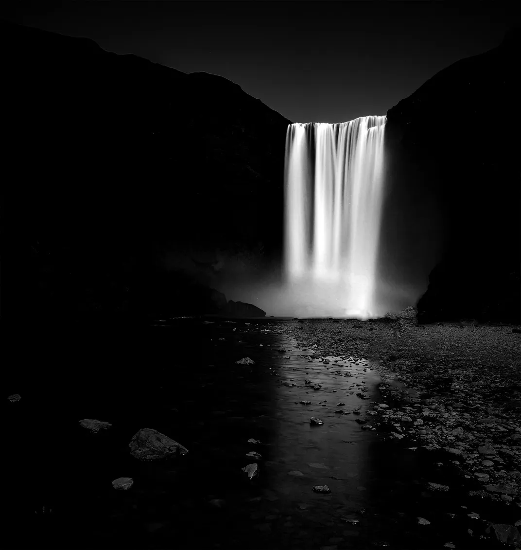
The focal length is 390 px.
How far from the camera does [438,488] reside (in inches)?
182

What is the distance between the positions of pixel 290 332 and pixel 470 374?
11483 mm

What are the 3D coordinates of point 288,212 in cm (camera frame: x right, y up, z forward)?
(288, 640, 4038)

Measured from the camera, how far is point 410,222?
118 feet

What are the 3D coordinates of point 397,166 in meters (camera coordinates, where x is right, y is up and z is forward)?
(12.35, 9.83, 35.41)

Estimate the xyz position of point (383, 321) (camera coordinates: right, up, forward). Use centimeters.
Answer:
(875, -333, 2797)

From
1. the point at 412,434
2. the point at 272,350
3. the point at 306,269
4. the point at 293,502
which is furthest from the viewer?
the point at 306,269

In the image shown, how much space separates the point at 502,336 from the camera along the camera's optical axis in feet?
58.6

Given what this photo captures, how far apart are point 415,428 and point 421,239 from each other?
31877 millimetres

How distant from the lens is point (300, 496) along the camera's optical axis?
4.57 m

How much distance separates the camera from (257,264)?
42062 millimetres

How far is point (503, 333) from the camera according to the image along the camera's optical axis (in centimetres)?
1883

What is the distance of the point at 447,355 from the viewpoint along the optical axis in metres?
13.6

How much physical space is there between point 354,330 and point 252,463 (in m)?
17.3

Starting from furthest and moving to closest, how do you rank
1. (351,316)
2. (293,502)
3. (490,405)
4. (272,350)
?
1. (351,316)
2. (272,350)
3. (490,405)
4. (293,502)

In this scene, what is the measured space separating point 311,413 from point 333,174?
33.1 metres

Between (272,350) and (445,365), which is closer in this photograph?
(445,365)

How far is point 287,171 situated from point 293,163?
102cm

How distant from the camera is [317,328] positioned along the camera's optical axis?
2370 centimetres

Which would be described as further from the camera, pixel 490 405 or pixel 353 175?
pixel 353 175

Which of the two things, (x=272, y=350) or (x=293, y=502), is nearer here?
(x=293, y=502)

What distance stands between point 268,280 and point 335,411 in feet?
114

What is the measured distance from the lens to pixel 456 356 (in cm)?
1330
